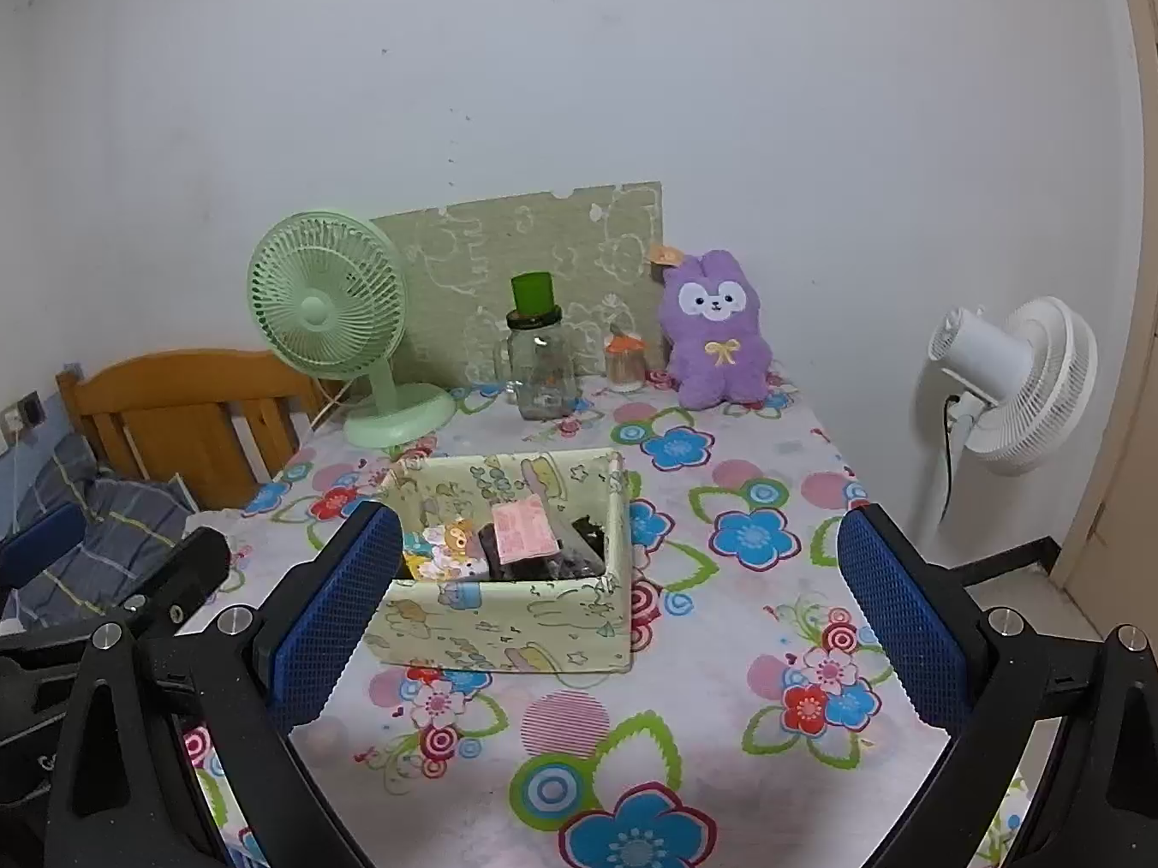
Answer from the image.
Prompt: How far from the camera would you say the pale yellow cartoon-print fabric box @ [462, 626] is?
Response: 298 millimeters

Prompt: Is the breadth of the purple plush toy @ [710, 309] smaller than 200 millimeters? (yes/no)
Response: Yes

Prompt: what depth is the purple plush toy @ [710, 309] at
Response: 685 millimeters

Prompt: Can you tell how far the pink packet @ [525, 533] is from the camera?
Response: 342 millimeters

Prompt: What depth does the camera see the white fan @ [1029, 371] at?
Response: 607 millimeters

